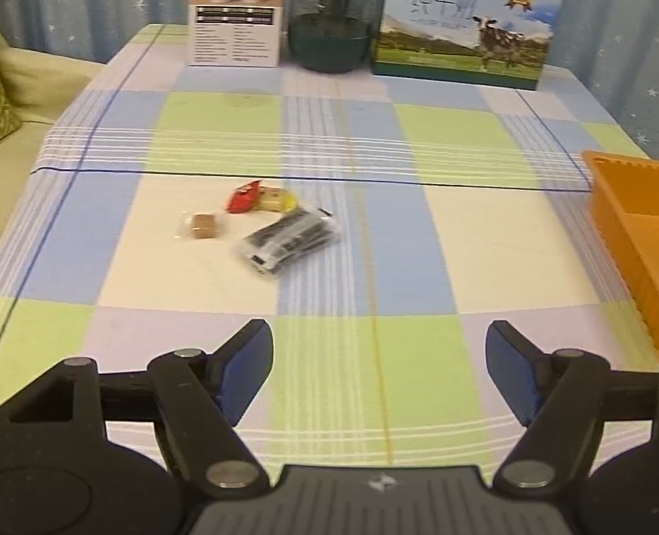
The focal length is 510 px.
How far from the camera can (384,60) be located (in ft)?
2.256

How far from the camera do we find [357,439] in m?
0.325

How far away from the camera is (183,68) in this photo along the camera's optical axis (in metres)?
0.660

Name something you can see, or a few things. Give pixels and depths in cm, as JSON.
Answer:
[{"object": "black snack packet", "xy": [289, 240], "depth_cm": 41.7}, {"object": "tablecloth", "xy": [462, 156], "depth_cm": 57.3}, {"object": "red candy", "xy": [245, 196], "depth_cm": 45.9}, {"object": "brown candy", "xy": [205, 226], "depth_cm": 44.0}]

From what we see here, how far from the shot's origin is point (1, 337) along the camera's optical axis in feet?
1.113

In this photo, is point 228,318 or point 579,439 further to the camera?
point 228,318

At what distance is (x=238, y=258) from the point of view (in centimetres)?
43.0

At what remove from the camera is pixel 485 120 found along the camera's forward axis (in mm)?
640

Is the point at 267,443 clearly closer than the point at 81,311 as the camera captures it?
Yes

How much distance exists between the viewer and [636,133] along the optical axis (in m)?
0.923

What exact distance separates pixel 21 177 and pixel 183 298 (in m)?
0.834

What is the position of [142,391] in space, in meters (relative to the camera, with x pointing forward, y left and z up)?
(0.092, 0.036, -0.025)

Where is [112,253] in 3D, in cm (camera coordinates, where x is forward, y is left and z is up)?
(41.6, 19.1, 0.8)

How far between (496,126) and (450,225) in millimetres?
229

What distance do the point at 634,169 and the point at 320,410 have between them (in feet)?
1.424

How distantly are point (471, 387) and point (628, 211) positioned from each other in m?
0.331

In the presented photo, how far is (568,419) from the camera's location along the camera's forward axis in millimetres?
73

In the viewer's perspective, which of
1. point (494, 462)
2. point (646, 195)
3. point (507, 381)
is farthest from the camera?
point (646, 195)
